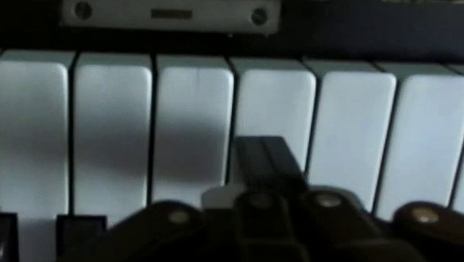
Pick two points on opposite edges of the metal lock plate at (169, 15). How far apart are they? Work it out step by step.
True size ≈ 6.8 cm
Edges: (62, 10), (280, 16)
Size in pixels = √((280 − 62)² + (16 − 10)²) = 218 px
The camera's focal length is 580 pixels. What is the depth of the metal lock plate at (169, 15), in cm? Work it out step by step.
Distance = focal length × true size ÷ size in pixels = 580 × 6.8 ÷ 218 = 18.1 cm
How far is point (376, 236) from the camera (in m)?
0.108
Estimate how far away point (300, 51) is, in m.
0.186
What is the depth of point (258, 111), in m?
0.171
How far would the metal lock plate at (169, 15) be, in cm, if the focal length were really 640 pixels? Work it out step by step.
Distance = focal length × true size ÷ size in pixels = 640 × 6.8 ÷ 218 = 20.0 cm
